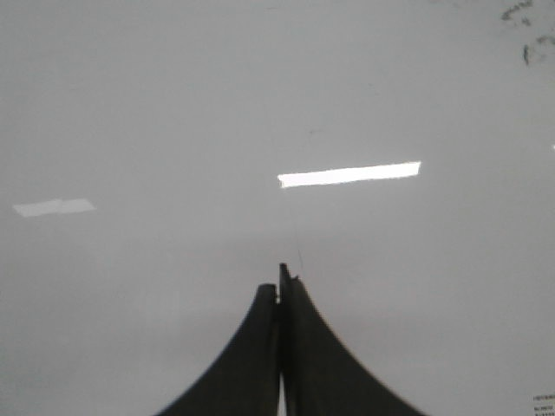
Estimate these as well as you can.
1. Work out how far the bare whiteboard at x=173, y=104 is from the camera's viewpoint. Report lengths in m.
about 0.334 metres
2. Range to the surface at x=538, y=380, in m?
about 0.283 metres
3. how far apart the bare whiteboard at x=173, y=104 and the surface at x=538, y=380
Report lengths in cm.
about 32.2 centimetres
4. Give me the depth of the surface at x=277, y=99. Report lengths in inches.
about 12.7 inches
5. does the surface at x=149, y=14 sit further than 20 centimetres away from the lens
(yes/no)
yes
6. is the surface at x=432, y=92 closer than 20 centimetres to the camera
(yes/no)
no
